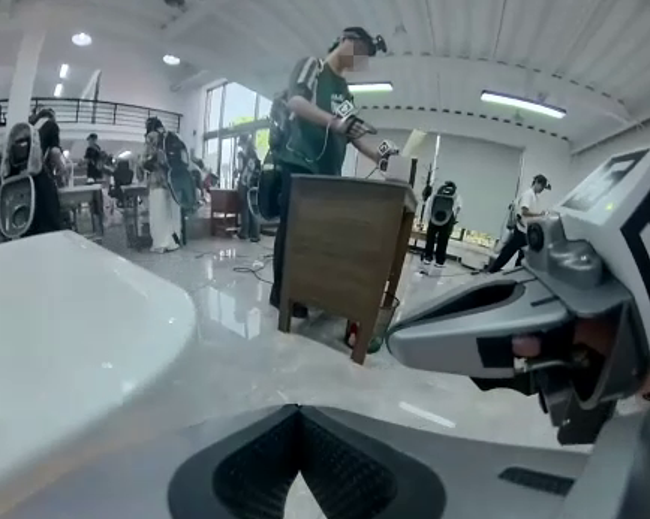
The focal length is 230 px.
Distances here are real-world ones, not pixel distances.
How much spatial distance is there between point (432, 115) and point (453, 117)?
0.423 m

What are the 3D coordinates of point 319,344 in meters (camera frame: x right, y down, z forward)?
(-0.021, 0.414, 1.045)

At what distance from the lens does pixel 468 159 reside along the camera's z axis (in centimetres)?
424.1

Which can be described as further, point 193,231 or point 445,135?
point 445,135

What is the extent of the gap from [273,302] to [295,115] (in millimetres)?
1046

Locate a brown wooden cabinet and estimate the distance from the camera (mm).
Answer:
(337, 265), 914 mm

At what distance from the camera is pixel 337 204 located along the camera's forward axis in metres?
0.869

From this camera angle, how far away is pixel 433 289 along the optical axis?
2.273 m

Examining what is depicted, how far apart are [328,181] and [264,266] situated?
4.721 ft

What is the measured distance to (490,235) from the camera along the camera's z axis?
428.4 centimetres

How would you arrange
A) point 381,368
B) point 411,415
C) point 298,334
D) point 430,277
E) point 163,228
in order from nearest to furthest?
point 411,415, point 381,368, point 298,334, point 163,228, point 430,277

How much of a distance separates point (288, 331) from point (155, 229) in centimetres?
203.5

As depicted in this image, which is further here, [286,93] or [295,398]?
[286,93]

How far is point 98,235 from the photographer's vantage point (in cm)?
180.2

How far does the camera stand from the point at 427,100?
150.86 inches

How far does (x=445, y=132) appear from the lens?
4221 millimetres

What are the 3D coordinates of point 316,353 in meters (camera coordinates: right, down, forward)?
(-0.032, 0.429, 0.970)

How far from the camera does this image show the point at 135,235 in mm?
2209
